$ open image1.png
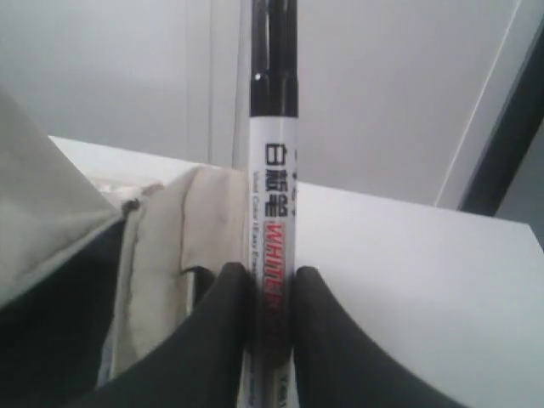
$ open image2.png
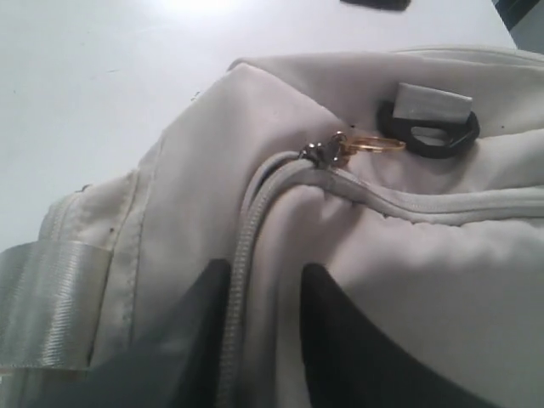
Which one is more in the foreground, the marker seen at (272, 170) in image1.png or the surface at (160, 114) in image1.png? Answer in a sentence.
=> The marker seen at (272, 170) in image1.png is in front.
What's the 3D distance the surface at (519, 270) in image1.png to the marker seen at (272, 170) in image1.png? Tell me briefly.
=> Roughly 51 cm in a straight line.
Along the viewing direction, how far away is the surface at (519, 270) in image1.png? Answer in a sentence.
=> Its depth is about 51 cm.
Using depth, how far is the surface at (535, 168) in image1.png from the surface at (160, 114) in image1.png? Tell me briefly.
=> roughly 81 cm
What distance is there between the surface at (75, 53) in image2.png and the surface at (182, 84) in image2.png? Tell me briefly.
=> About 8 cm.
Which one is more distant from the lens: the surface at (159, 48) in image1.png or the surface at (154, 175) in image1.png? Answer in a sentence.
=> The surface at (159, 48) in image1.png, it's more distant.
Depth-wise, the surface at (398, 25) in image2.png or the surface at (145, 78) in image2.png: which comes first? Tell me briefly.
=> Closer: the surface at (145, 78) in image2.png
